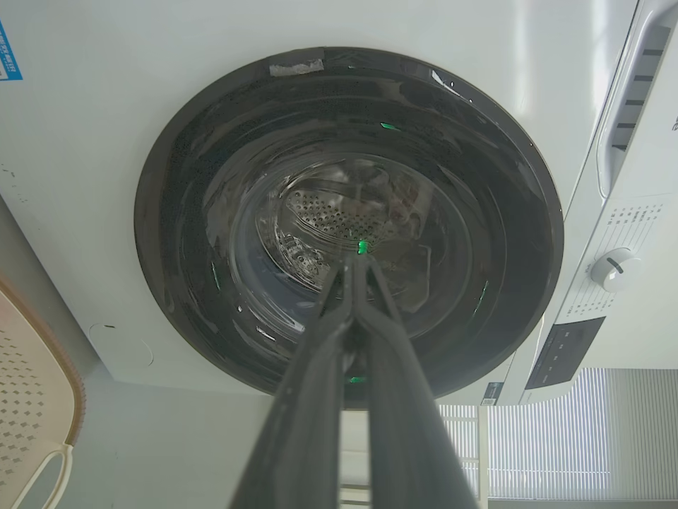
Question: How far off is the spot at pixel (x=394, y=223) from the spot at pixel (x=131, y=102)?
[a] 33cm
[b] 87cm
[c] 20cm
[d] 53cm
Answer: a

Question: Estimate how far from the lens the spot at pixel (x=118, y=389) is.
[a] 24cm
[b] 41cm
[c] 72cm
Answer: c

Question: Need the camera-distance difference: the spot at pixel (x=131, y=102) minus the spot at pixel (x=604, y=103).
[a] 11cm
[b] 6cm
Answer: b

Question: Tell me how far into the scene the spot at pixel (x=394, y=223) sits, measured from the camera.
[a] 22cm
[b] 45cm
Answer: b

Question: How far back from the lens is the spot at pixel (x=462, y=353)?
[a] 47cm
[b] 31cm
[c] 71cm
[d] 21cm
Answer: a

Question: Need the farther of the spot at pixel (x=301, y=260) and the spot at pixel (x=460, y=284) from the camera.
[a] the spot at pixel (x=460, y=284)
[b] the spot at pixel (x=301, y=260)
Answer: b

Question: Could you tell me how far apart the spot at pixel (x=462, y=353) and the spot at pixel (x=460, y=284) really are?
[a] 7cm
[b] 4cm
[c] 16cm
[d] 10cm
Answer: d

